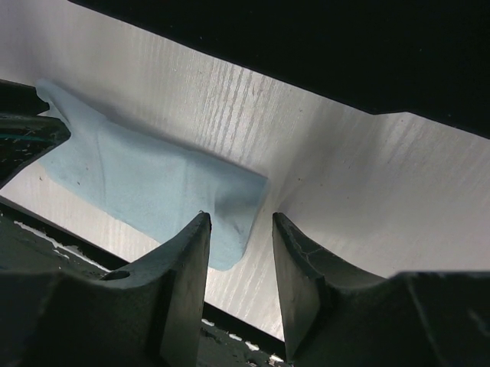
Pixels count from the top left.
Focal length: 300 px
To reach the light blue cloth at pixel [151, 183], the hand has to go left.
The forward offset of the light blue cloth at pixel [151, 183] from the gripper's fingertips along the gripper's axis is 2.6 centimetres.
